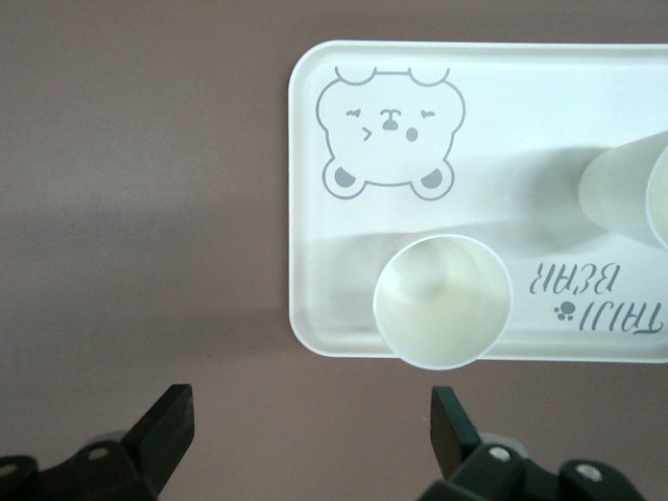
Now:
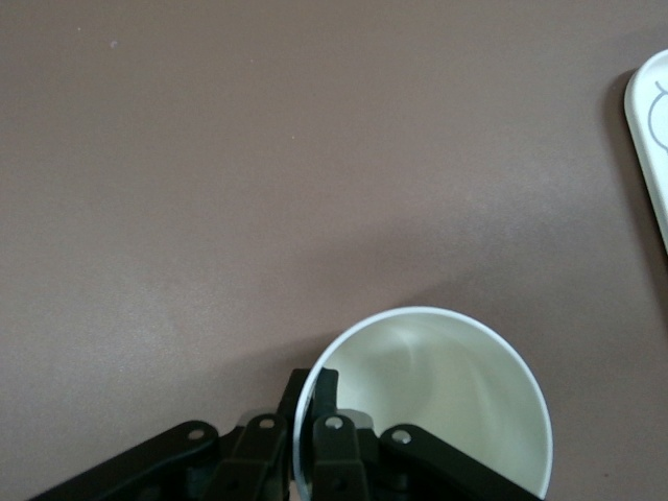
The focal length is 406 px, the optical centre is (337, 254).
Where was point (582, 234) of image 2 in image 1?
[236, 184]
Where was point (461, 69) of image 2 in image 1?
[167, 15]
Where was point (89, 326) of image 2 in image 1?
out of view
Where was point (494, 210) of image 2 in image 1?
[167, 147]
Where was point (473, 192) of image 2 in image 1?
[153, 128]
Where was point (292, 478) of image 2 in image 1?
on the gripper
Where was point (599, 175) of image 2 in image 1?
[264, 139]
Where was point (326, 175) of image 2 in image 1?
[37, 86]
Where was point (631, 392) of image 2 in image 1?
[242, 310]
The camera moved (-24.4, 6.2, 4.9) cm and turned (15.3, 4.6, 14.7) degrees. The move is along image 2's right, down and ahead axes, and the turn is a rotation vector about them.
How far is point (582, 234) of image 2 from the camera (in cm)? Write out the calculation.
Match in image 1: (236, 184)
Lens distortion: small
Without the rotation = (236, 184) rotated by (-15.3, -4.6, -14.7) degrees = (200, 325)
Parallax in x = 200 - 582 = -382 px
Pixels from centre = 200 - 337 = -137 px
Depth = (focal length * move right - pixels from centre * move ahead) / parallax = (406 * (-24.4) - (-137) * 4.9) / (-382) = (-9906.4 - (-671.3)) / (-382) = -9235.1 / (-382) = 24.2 cm
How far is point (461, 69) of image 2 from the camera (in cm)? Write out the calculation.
Match in image 1: (167, 15)
Lens distortion: small
Without the rotation = (167, 15) rotated by (-15.3, -4.6, -14.7) degrees = (107, 186)
Parallax in x = 107 - 461 = -354 px
Pixels from centre = 107 - 337 = -230 px
Depth = (focal length * move right - pixels from centre * move ahead) / parallax = (406 * (-24.4) - (-230) * 4.9) / (-354) = (-9906.4 - (-1127)) / (-354) = -8779.4 / (-354) = 24.8 cm
